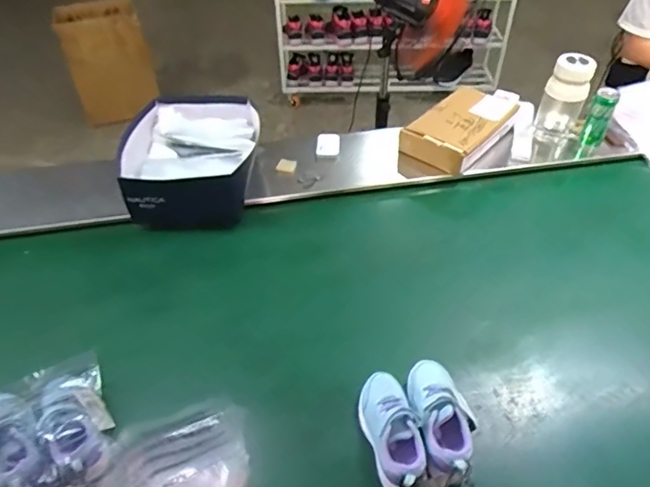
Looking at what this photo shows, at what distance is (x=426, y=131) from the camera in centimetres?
118.0

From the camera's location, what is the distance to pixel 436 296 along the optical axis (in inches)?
38.85

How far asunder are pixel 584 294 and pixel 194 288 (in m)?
0.790

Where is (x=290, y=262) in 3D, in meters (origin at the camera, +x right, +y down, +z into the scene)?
(-0.069, 0.038, 1.003)

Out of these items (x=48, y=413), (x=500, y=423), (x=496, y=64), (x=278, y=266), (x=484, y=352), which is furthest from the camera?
(x=496, y=64)

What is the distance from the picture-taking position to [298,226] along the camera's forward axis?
3.507 feet

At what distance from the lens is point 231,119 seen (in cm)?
120.8

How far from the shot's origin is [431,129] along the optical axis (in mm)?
1187

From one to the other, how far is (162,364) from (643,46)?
1527 millimetres

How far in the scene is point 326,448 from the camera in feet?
2.662

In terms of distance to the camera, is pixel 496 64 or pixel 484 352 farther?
pixel 496 64

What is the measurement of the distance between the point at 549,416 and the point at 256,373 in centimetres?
50.3

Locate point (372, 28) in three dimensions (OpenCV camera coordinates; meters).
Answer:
(0.199, -0.904, 2.109)

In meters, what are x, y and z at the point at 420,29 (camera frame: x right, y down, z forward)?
(0.301, -0.675, 1.585)

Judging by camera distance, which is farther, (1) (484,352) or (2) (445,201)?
(2) (445,201)

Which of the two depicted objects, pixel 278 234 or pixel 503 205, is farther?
pixel 503 205

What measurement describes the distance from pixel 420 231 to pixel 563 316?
32.5 centimetres

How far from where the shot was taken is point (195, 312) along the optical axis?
988 millimetres

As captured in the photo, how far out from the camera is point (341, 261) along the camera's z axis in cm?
99.0

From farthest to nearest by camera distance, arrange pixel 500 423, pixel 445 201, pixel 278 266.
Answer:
pixel 445 201 > pixel 278 266 > pixel 500 423

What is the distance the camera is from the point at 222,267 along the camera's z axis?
1022 millimetres

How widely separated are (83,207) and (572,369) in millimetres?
992

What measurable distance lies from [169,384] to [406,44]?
1.373 meters
